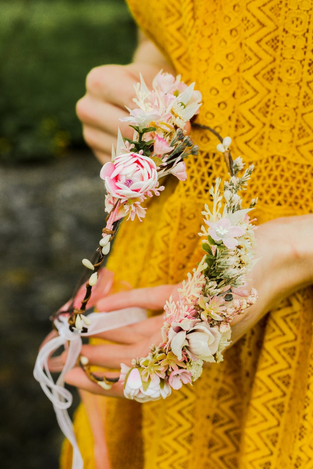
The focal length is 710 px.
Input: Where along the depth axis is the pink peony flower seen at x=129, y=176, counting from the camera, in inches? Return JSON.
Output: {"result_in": 18.9}
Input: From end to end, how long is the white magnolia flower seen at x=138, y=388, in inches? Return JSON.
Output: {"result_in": 1.5}
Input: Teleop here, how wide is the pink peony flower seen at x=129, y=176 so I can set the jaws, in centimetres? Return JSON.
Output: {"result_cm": 3.7}
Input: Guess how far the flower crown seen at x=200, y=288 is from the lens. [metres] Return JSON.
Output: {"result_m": 0.513}
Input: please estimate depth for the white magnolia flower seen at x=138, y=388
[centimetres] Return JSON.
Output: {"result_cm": 53.0}
